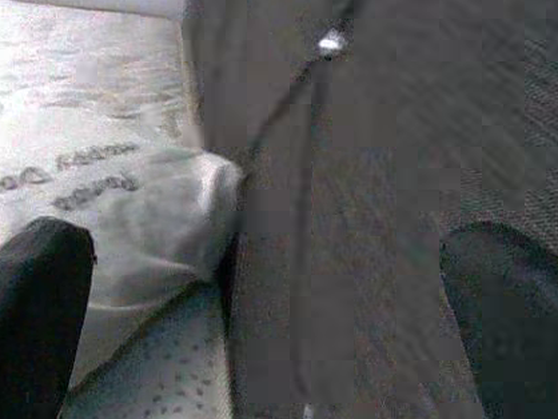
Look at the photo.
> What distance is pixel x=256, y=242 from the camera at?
Approx. 469 mm
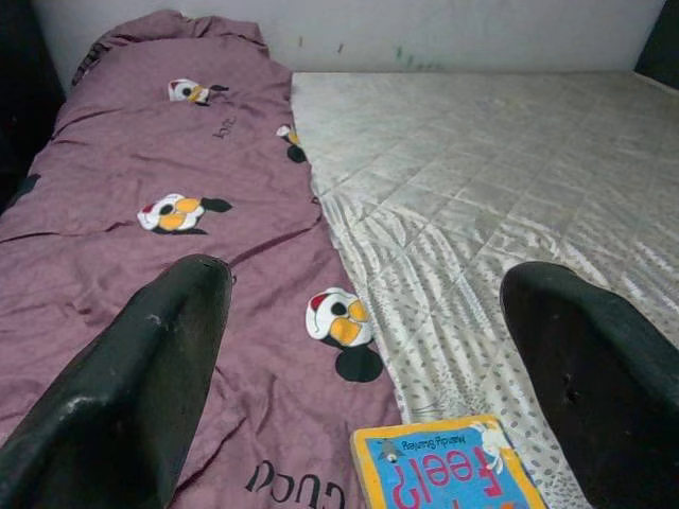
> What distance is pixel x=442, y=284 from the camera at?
Approx. 595 mm
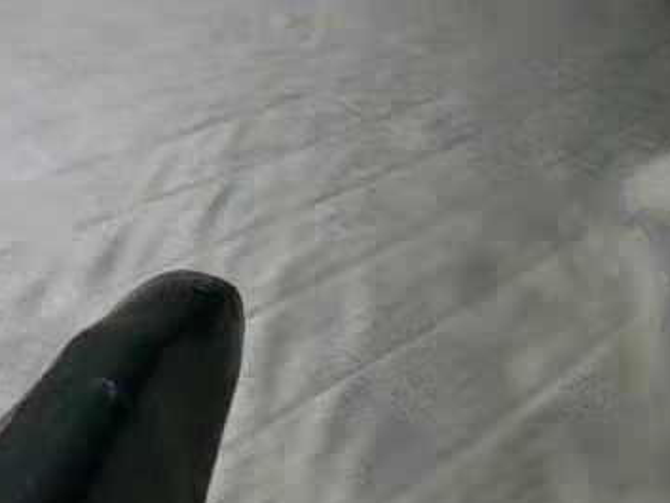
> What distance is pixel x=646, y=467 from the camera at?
Approx. 493 mm
